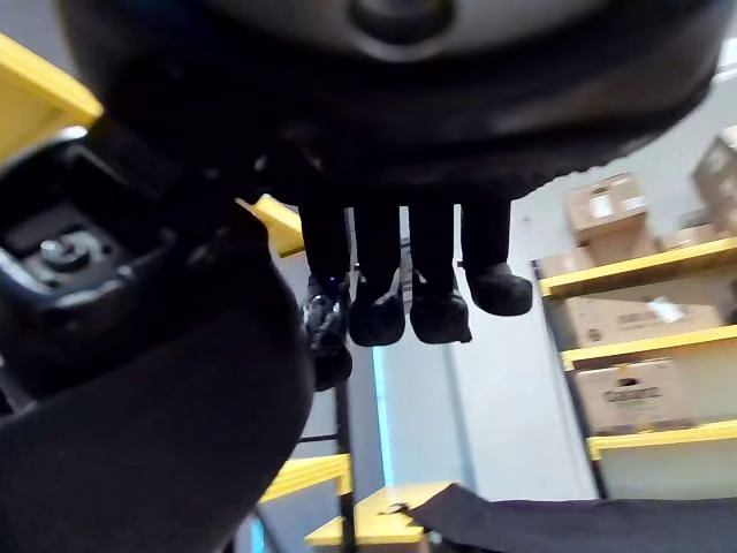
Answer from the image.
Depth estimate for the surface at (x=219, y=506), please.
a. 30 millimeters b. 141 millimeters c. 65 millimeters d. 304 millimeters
c.
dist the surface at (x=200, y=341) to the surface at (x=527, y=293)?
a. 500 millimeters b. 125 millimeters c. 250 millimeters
b.
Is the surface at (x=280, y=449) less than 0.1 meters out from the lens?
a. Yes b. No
a.
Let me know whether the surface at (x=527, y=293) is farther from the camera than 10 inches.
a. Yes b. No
b.
